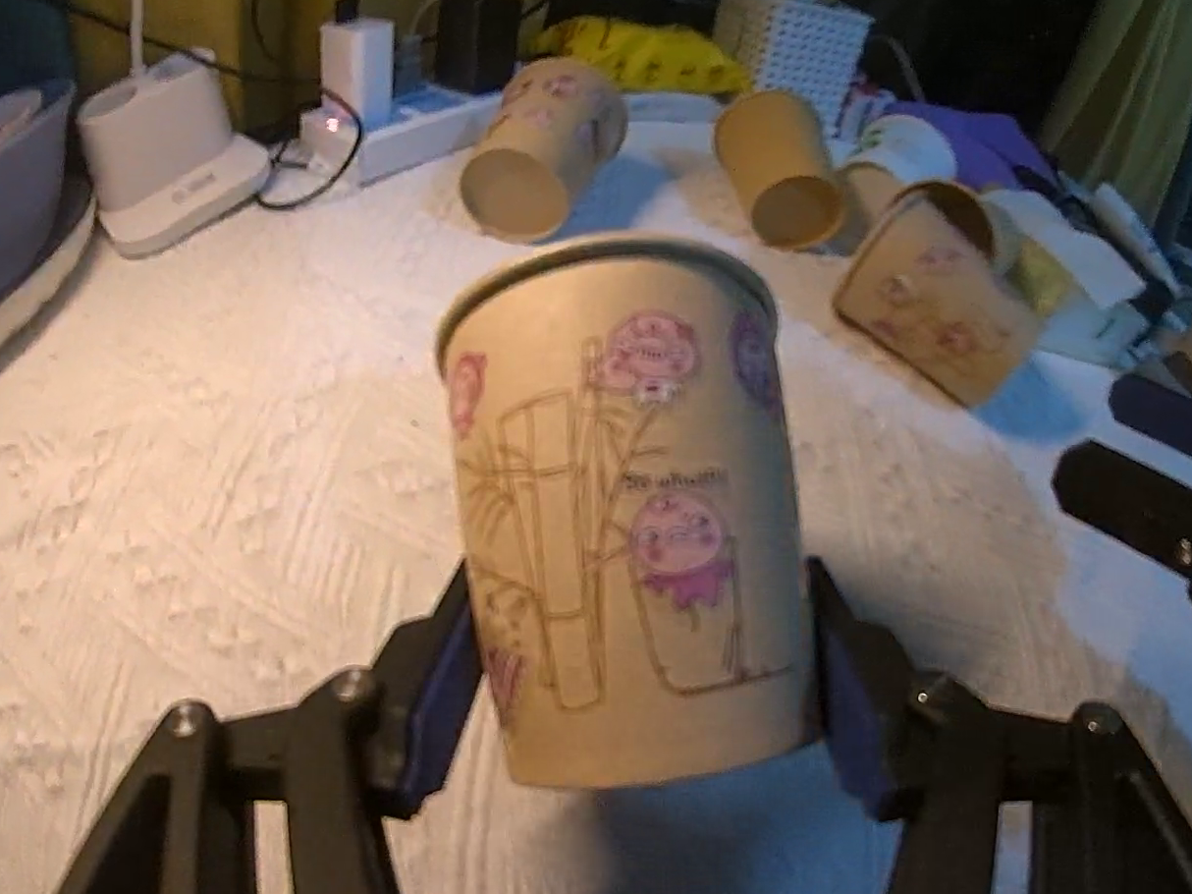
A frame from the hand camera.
Do you think the power strip at pixel (x=408, y=124) or the desk at pixel (x=151, y=493) is closer to the camera? -> The desk.
How far is the cup at pixel (x=624, y=512) away from the desk at pixel (x=151, y=493)? Roughly is fine. -> Approximately 7 inches.
How much is the width of the cup at pixel (x=624, y=512)? Roughly is fine. -> Approximately 2 inches.
how far away is the cup at pixel (x=624, y=512) from the camera in this shot
Roughly is fine. -> Approximately 3 inches.
